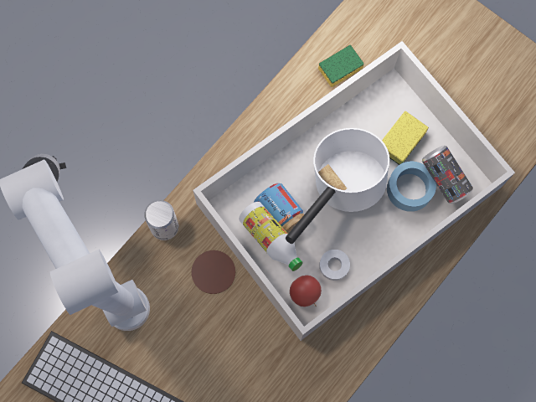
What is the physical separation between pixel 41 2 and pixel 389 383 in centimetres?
167.5

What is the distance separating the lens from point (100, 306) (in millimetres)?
1595

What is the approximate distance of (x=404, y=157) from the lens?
2.122 metres

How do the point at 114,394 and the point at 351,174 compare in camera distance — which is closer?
the point at 114,394

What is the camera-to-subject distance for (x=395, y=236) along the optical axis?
6.921 feet

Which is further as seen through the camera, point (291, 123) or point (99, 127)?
point (99, 127)

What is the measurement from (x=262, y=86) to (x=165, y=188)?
462 millimetres

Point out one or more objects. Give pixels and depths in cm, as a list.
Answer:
- jar (280,206): 203.9 cm

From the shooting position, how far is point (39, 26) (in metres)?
2.999

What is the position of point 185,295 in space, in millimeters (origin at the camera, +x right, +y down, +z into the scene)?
(-188, 215, 2072)

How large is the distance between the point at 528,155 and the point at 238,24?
120.4cm

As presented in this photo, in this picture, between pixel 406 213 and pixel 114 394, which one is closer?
pixel 114 394

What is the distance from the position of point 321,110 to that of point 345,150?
0.116 m

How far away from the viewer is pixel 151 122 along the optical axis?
114.74 inches

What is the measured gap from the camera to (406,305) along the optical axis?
81.54 inches

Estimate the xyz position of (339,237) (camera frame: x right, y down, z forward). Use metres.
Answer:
(0.166, 0.085, 2.108)

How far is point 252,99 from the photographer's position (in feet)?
9.642

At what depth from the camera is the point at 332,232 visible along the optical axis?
6.925 ft
